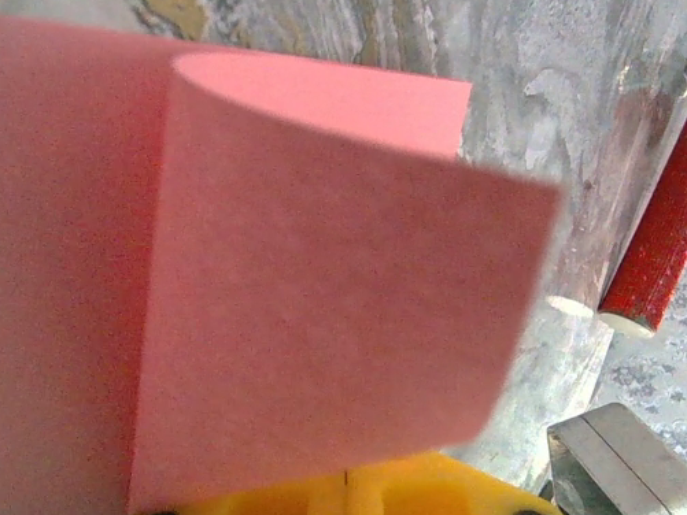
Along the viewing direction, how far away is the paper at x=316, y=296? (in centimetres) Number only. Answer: 5.9
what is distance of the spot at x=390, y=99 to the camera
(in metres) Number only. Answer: 0.079
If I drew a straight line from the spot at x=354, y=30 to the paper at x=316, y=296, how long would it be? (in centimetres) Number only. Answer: 3.5
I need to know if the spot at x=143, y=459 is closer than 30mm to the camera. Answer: No
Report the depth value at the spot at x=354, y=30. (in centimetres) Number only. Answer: 6.9
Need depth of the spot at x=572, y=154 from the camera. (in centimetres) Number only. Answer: 18.4
